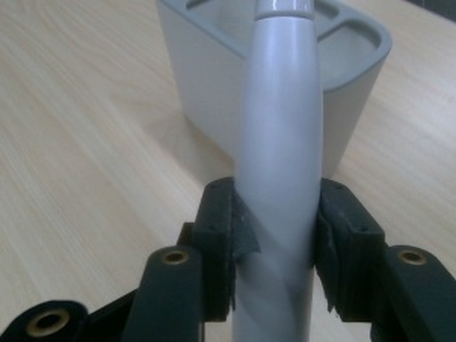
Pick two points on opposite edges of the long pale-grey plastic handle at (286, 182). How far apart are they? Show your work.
True size ≈ 2.3 cm
Edges: (234, 179), (319, 184)
Size in the image = √((319 − 234)² + (184 − 179)²) = 85 px
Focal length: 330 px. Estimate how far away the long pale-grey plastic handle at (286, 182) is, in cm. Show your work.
Depth = focal length × true size / size in the image = 330 × 2.3 / 85 = 8.9 cm
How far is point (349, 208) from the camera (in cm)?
8.4
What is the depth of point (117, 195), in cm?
25.4
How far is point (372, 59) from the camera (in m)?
0.165
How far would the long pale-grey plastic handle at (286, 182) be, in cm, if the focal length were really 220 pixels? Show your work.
Depth = focal length × true size / size in the image = 220 × 2.3 / 85 = 6.0 cm
